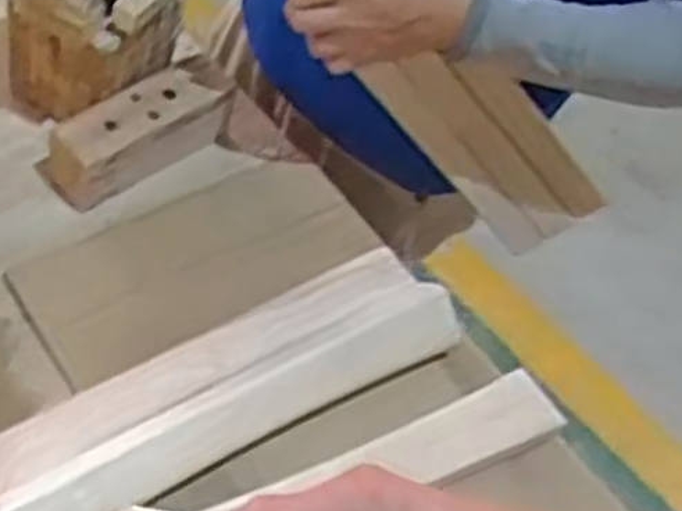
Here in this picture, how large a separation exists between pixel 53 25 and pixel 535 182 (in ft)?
1.293

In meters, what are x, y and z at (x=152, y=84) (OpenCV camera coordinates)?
(-0.149, -0.135, 0.837)

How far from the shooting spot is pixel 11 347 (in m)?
0.738

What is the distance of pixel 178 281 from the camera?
0.819m

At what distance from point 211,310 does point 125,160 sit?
133 millimetres

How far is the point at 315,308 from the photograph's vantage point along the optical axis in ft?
2.598

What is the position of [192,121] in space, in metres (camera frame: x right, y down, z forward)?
(-0.118, -0.105, 0.844)

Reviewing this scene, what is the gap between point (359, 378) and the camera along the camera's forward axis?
0.781 meters

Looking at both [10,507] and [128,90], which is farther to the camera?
[128,90]

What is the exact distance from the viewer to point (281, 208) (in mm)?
856

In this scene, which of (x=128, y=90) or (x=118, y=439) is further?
(x=128, y=90)

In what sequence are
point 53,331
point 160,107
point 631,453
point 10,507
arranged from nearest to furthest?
point 10,507 < point 53,331 < point 160,107 < point 631,453

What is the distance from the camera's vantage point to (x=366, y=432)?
30.23 inches

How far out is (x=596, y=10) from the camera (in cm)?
76.9

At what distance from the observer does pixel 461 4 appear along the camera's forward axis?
0.746 meters

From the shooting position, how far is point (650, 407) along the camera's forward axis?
1785 mm

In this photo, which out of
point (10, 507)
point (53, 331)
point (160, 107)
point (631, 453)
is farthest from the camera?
point (631, 453)

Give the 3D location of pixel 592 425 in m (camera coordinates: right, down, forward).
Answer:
(0.359, 0.254, 1.747)

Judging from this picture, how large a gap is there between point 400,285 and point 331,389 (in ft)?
0.318

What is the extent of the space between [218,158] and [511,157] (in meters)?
0.224

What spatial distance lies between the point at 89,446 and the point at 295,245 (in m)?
0.248

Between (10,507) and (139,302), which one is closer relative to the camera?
(10,507)
